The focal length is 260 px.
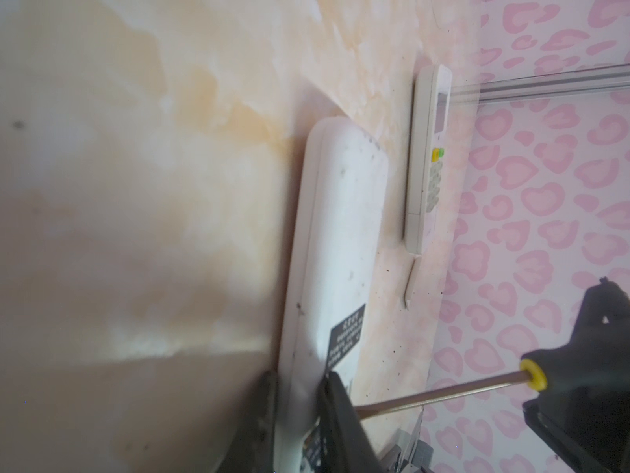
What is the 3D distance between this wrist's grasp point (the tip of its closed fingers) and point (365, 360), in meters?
0.115

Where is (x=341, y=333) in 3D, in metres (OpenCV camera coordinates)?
(0.009, 0.033, 0.097)

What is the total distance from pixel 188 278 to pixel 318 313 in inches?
1.61

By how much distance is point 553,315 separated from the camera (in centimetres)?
59.8

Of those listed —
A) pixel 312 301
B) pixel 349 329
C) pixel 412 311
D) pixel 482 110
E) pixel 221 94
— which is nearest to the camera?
pixel 221 94

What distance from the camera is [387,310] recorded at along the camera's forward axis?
0.746 feet

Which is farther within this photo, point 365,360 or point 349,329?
point 365,360

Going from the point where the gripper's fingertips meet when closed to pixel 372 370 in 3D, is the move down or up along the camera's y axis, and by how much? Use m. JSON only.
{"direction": "down", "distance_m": 0.051}

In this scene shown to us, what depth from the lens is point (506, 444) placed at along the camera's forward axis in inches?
24.15

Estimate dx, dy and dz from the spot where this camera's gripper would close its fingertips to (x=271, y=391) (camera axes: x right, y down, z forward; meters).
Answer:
(-0.007, -0.006, -0.013)

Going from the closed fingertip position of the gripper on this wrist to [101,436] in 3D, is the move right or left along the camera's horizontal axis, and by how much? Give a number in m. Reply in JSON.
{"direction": "left", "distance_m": 0.036}

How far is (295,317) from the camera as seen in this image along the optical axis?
0.281ft

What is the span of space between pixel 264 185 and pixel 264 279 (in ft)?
0.094

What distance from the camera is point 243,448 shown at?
60mm

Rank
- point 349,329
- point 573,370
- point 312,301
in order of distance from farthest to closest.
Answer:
point 573,370 → point 349,329 → point 312,301

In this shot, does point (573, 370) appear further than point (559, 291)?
No

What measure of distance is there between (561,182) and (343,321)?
2.433 ft

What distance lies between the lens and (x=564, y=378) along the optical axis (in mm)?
140

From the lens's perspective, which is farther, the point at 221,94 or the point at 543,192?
the point at 543,192

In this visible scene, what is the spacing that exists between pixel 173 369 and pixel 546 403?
0.216 meters

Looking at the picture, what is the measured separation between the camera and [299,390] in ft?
0.281

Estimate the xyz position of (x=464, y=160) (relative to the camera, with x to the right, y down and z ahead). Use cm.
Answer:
(30.9, -14.8, 57.5)

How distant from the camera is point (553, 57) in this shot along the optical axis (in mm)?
558

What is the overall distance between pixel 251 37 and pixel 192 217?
47 mm

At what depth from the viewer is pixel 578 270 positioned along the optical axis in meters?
0.586

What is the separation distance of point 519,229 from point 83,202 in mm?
779

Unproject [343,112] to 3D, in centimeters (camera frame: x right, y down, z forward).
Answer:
(1.1, -5.0, 11.4)
